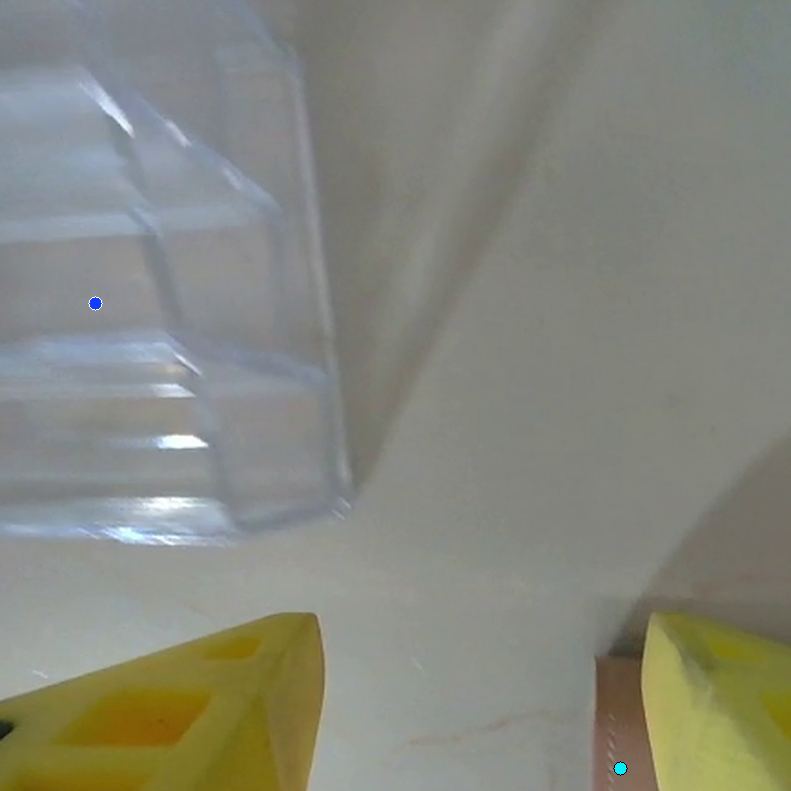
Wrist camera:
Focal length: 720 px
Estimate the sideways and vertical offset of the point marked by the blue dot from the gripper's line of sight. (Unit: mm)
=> left by 84, up by 21
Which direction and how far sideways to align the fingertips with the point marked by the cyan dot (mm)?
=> right by 32
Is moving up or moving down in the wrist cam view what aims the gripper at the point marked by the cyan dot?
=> down
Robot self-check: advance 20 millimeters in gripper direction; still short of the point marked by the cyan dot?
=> Yep.
